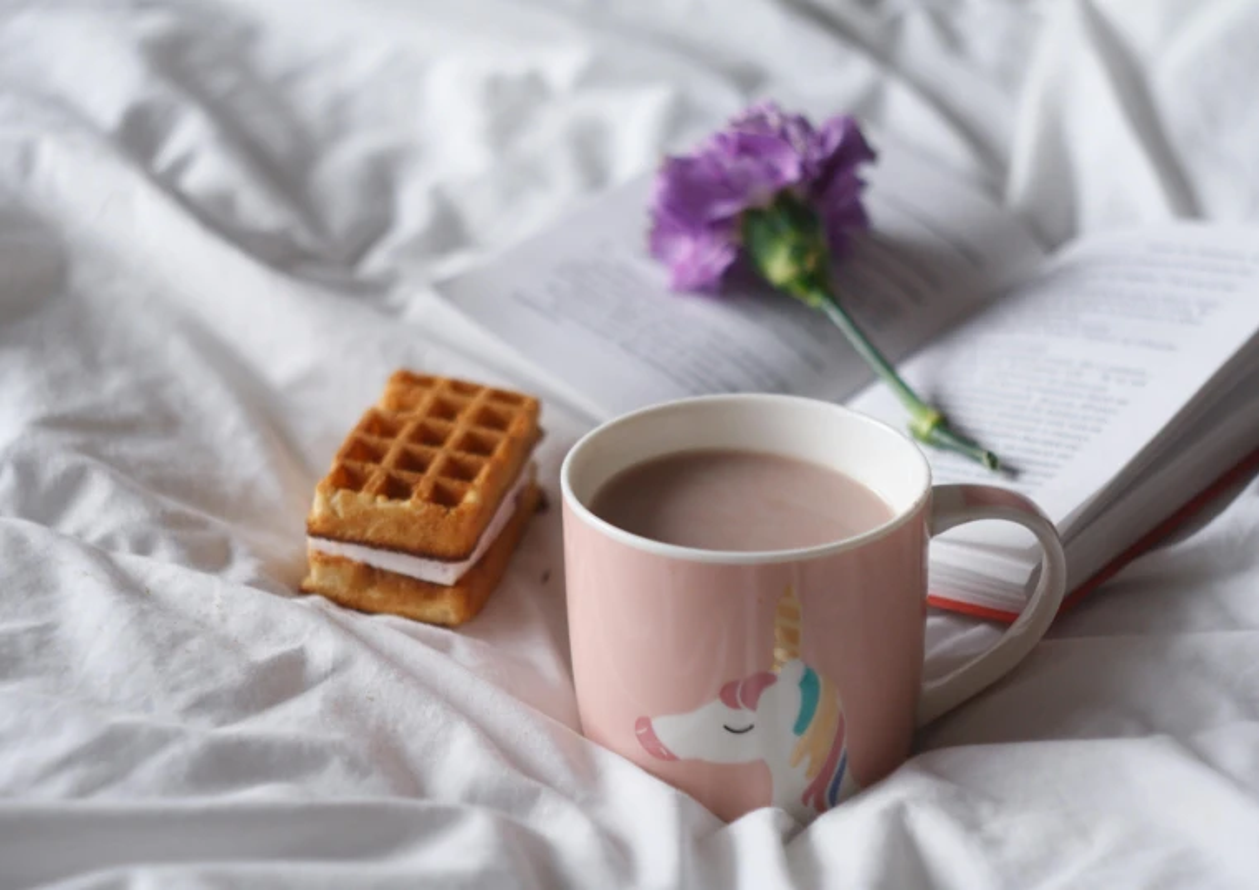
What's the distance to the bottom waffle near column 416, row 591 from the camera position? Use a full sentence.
From the viewpoint of this photo, the bottom waffle near column 416, row 591 is 56.4 centimeters away.

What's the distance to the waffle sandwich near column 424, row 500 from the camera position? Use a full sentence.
From the viewpoint of this photo, the waffle sandwich near column 424, row 500 is 56.3 centimeters away.

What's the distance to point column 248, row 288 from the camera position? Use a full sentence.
From the viewpoint of this photo, point column 248, row 288 is 68.2 centimeters away.

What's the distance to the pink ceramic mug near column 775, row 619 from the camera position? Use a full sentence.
From the viewpoint of this photo, the pink ceramic mug near column 775, row 619 is 46.8 centimeters away.

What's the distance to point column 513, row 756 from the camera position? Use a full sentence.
From the viewpoint of this photo, point column 513, row 756 is 50.1 centimeters away.

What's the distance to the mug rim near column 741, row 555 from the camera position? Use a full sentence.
From the viewpoint of this photo, the mug rim near column 741, row 555 is 46.3 centimeters away.

